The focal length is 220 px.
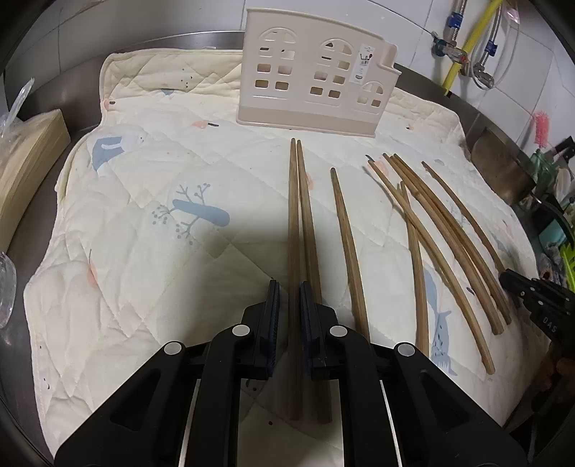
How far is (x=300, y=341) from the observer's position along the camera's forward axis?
0.357 feet

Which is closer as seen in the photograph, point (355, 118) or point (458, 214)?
point (458, 214)

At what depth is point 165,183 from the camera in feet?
0.521

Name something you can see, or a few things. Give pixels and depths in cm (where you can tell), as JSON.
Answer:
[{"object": "beige house-shaped utensil holder", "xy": [312, 82], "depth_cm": 20.1}, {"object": "quilted mat", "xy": [143, 230], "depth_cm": 13.1}, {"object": "tan box", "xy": [29, 162]}]

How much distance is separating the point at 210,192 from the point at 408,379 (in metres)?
0.168

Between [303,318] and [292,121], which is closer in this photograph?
[303,318]

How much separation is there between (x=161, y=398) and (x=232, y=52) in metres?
0.336

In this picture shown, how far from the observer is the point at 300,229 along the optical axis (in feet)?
0.514

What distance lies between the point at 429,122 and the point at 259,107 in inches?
15.15

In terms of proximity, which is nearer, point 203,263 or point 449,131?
point 203,263

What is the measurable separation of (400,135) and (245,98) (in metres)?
0.255

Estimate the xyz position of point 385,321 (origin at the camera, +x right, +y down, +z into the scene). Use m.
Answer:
(0.061, 0.057, 0.123)

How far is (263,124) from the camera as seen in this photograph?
0.238 m

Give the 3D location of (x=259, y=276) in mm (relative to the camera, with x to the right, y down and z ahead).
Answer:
(-18, 26, 129)

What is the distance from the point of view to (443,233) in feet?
0.588

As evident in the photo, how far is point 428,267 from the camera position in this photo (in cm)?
15.4

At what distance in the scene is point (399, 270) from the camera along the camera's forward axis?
5.85 inches

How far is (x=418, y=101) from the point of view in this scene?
34.1 centimetres
